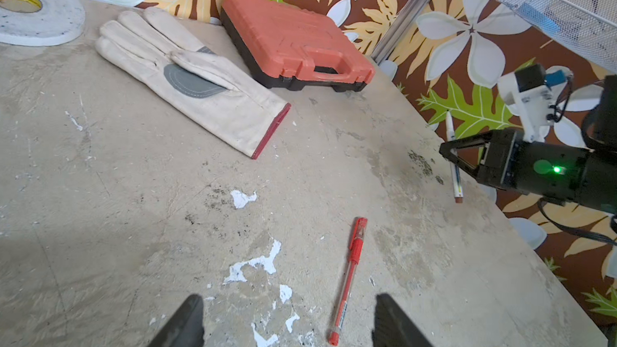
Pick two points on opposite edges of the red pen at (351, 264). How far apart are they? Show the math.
Actual size: about 14.5 cm
Opposite edges: (333, 345), (363, 217)
Apparent size = sqrt((363 - 333)^2 + (345 - 217)^2) = 131 px
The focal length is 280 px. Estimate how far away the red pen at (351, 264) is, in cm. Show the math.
Distance = focal length * actual size / apparent size = 280 * 14.5 / 131 = 31.0 cm
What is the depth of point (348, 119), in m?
0.51
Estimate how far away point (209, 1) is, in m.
0.51
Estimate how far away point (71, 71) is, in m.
0.30
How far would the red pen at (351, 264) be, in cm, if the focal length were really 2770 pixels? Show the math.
Distance = focal length * actual size / apparent size = 2770 * 14.5 / 131 = 306.6 cm
